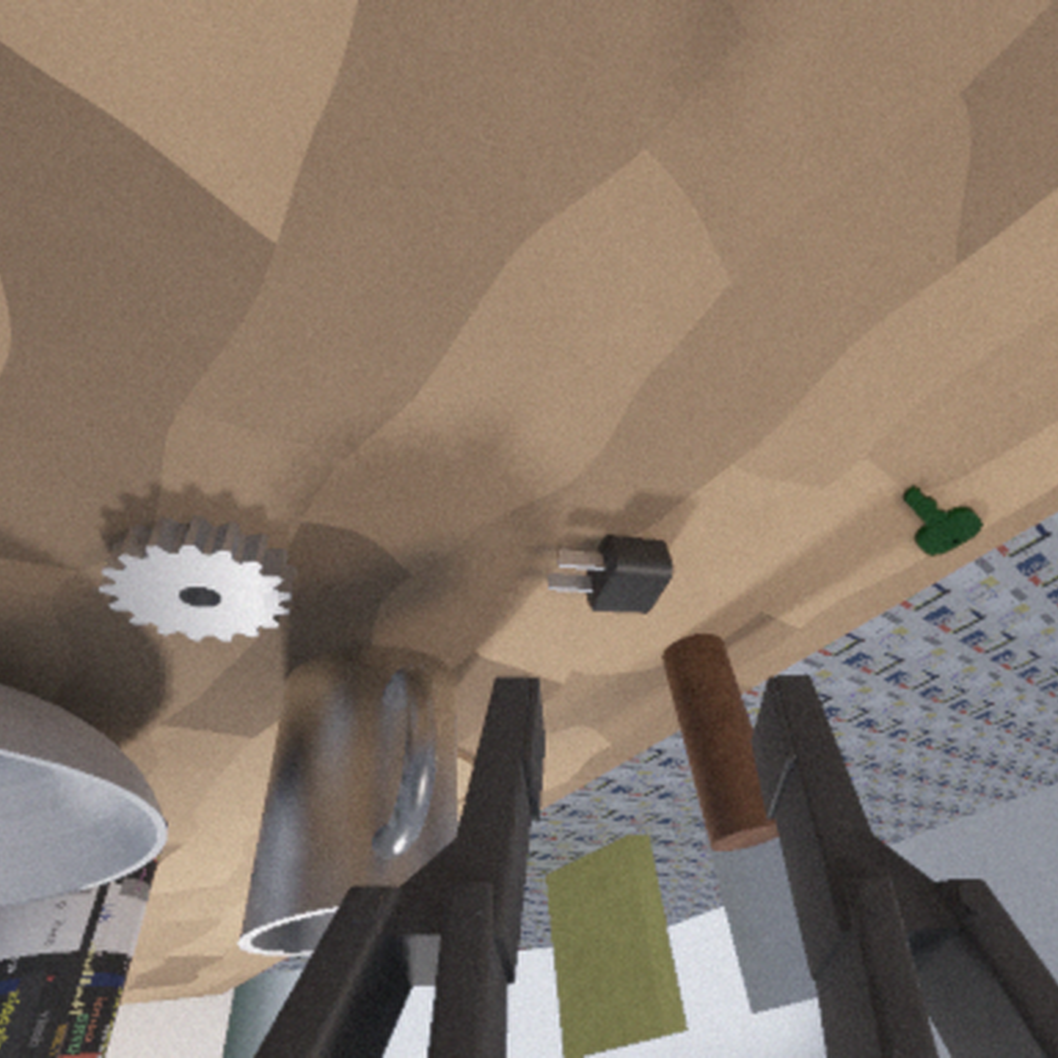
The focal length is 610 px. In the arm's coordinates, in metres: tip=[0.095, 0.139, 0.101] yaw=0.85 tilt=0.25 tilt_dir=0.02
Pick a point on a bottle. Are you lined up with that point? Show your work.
Bottle: pixel (48, 973)
Going straight down, the gripper lands at: (592, 458)
Gap right in the picture ≈ -0.244 m
Gap up in the picture ≈ -0.192 m
Picture right, in the arm's axes = (cos(yaw), sin(yaw)) = (cos(0.85), sin(0.85)) = (0.660, 0.751)
Picture up, in the arm's axes = (-sin(yaw), cos(yaw)) = (-0.751, 0.660)
Move = gap right × picture right + gap up × picture up = -0.244 × (0.660, 0.751) + (-0.192) × (-0.751, 0.660) = (-0.017, -0.310) m
New position = tip + move = (0.095, 0.139) + (-0.017, -0.310) = (0.078, -0.171) m
Distance to move = √((-0.017)² + (-0.310)²) = 0.310 m
Lined up (within 0.02 m)? 0.310 ≥ 0.02, so no
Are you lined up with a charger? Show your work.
Charger: pixel (618, 574)
Going straight down, the gripper lands at: (592, 458)
Gap right in the picture ≈ 0.005 m
Gap up in the picture ≈ -0.036 m
Picture right, in the arm's axes = (cos(yaw), sin(yaw)) = (cos(0.85), sin(0.85)) = (0.660, 0.751)
Picture up, in the arm's axes = (-sin(yaw), cos(yaw)) = (-0.751, 0.660)
Move = gap right × picture right + gap up × picture up = 0.005 × (0.660, 0.751) + (-0.036) × (-0.751, 0.660) = (0.030, -0.020) m
New position = tip + move = (0.095, 0.139) + (0.030, -0.020) = (0.125, 0.119) m
Distance to move = √(0.030² + (-0.020)²) = 0.036 m
Lined up (within 0.02 m)? 0.036 ≥ 0.02, so no
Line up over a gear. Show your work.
Gear: pixel (199, 560)
Going straight down, the gripper lands at: (592, 458)
Gap right in the picture ≈ -0.114 m
Gap up in the picture ≈ -0.011 m
Picture right, in the arm's axes = (cos(yaw), sin(yaw)) = (cos(0.85), sin(0.85)) = (0.660, 0.751)
Picture up, in the arm's axes = (-sin(yaw), cos(yaw)) = (-0.751, 0.660)
Move = gap right × picture right + gap up × picture up = -0.114 × (0.660, 0.751) + (-0.011) × (-0.751, 0.660) = (-0.067, -0.093) m
New position = tip + move = (0.095, 0.139) + (-0.067, -0.093) = (0.028, 0.046) m
Distance to move = √((-0.067)² + (-0.093)²) = 0.115 m
Already lined up (within 0.02 m)? 0.115 ≥ 0.02, so no
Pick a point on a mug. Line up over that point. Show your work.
Mug: pixel (351, 789)
Going straight down, the gripper lands at: (592, 458)
Gap right in the picture ≈ -0.091 m
Gap up in the picture ≈ -0.084 m
Picture right, in the arm's axes = (cos(yaw), sin(yaw)) = (cos(0.85), sin(0.85)) = (0.660, 0.751)
Picture up, in the arm's axes = (-sin(yaw), cos(yaw)) = (-0.751, 0.660)
Move = gap right × picture right + gap up × picture up = -0.091 × (0.660, 0.751) + (-0.084) × (-0.751, 0.660) = (0.003, -0.124) m
New position = tip + move = (0.095, 0.139) + (0.003, -0.124) = (0.098, 0.015) m
Distance to move = √(0.003² + (-0.124)²) = 0.124 m
Already lined up (within 0.02 m)? 0.124 ≥ 0.02, so no
